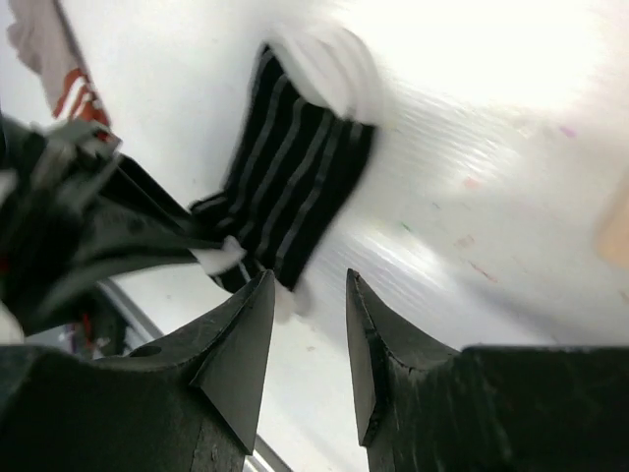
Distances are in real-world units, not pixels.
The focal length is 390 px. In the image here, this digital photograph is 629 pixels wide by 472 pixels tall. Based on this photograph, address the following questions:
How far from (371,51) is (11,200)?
0.17 meters

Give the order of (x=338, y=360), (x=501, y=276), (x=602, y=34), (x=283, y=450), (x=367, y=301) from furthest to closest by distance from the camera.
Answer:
(x=283, y=450)
(x=338, y=360)
(x=501, y=276)
(x=602, y=34)
(x=367, y=301)

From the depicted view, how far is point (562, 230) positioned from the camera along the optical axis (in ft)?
0.50

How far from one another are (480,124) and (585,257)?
68 millimetres

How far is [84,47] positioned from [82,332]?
0.31m

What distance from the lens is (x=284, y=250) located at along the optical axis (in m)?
0.24

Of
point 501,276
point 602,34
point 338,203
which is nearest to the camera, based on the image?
point 602,34

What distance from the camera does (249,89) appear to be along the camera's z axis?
23.9cm

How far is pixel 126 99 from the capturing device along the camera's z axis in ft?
1.07

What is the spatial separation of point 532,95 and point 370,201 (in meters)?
0.09

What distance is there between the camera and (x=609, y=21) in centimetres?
13.3

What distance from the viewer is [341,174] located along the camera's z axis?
0.21 m

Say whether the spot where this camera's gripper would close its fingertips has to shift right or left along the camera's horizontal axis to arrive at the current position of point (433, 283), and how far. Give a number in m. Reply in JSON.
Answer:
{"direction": "right", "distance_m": 0.060}

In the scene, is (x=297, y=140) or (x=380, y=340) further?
(x=297, y=140)

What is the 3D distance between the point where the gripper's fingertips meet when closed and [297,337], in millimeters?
119

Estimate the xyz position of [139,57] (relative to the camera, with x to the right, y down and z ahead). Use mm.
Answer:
(-145, -139, 302)

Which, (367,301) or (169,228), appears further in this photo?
(169,228)

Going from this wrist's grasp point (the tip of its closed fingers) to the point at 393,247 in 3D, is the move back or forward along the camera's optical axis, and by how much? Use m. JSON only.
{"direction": "forward", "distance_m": 0.052}

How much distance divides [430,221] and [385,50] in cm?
8.4

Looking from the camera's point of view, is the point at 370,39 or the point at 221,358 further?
the point at 370,39

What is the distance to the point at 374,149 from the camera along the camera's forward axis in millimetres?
196

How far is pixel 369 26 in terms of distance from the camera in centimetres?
18.4

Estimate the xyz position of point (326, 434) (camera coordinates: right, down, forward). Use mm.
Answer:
(3, 134, 257)

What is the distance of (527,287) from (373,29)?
0.14 meters

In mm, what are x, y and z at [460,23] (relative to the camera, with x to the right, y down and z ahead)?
(57, -87, 159)

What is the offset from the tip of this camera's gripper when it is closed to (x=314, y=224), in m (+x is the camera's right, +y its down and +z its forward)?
(0.001, -0.024, 0.077)

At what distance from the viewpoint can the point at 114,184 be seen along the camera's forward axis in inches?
8.07
